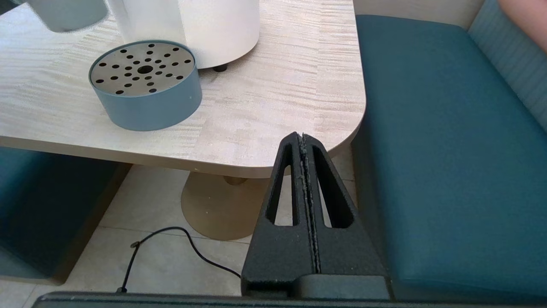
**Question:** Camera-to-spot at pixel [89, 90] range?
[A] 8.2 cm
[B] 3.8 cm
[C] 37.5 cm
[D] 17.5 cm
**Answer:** C

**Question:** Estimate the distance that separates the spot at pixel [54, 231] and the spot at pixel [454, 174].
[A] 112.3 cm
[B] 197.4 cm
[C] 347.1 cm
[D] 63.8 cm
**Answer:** A

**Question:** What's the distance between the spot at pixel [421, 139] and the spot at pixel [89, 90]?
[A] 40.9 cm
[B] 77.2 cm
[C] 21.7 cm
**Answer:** B

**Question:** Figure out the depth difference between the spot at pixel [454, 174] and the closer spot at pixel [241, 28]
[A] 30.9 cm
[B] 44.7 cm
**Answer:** A

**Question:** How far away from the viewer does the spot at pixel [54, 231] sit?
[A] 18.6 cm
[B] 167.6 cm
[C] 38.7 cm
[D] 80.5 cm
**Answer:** D

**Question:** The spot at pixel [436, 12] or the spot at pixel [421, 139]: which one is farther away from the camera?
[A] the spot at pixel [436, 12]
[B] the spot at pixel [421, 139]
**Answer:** A

